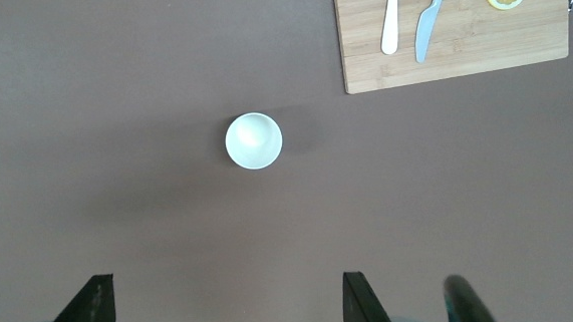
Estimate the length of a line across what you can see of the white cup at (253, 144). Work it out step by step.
Physical size ≈ 8.5 cm
Edges: (253, 112), (253, 169)
Apparent size = 169 − 112 = 57 px
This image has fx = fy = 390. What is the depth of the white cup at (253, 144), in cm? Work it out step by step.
Distance = focal length × physical size / apparent size = 390 × 8.5 / 57 = 58.2 cm
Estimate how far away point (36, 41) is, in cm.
57.2
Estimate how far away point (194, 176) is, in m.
0.615
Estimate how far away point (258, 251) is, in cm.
64.1
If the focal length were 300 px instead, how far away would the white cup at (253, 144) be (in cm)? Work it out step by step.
Distance = focal length × physical size / apparent size = 300 × 8.5 / 57 = 44.7 cm
